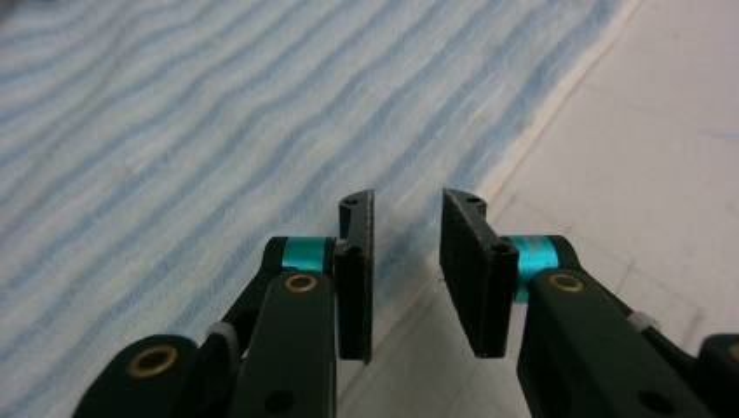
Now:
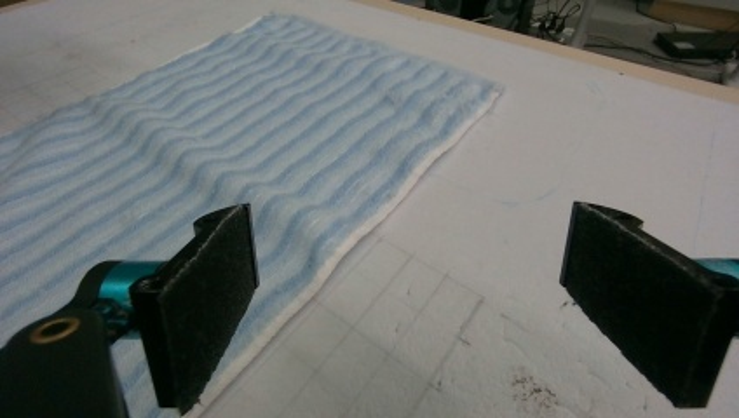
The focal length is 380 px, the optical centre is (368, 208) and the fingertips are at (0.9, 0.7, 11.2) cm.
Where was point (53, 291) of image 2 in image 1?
[25, 291]
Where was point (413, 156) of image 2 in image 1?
[555, 60]
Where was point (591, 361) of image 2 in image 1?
out of view
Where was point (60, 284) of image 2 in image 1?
[34, 279]
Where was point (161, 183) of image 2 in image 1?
[163, 111]
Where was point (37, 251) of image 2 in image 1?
[3, 224]
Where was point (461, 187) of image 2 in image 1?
[637, 110]
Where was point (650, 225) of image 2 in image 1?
out of view
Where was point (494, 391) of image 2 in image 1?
out of view
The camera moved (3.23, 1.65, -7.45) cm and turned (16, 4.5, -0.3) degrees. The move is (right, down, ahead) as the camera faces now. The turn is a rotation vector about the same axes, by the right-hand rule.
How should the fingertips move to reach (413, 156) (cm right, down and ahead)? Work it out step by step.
Same point in image 1: (555, 60)
Lens distortion: small
With the camera's turn undone = (555, 60) rotated by (-16, -4.5, 0.3) degrees = (509, 177)
Disparity in x = 509 - 413 = 96 px
Pixels from centre = 509 - 368 = 141 px
Depth = (focal length × move right - pixels from centre × move ahead) / disparity = (380 × 3.23 - 141 × (-7.45)) / 96 = (1227.4 - (-1050.45)) / 96 = 2277.85 / 96 = 23.7 cm
Right of the camera = (x - centre x) × depth / focal length = (413 - 368) × 23.7 / 380 = 2.8 cm
Down from the camera = (y - centre y) × depth / focal length = (156 - 208) × 23.7 / 380 = -3.2 cm
From the fingertips = (right, down, depth) - fingertips = (2.8, -3.2, 23.7) - (0.9, 0.7, 11.2) = (1.9, -3.9, 12.5) cm
Between the fingers? no
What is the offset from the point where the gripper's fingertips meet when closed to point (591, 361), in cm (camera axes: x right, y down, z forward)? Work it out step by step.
Same point in image 1: out of view, so can't triangulate
Depth ≈ 15.5 cm
Right of the camera = (x - centre x) × depth / focal length = (591 - 368) × 15.5 / 380 = 9.1 cm
Down from the camera = (y - centre y) × depth / focal length = (361 - 208) × 15.5 / 380 = 6.2 cm
From the fingertips = (right, down, depth) - fingertips = (9.1, 6.2, 15.5) - (0.9, 0.7, 11.2) = (8.2, 5.5, 4.3) cm
Between the fingers? no
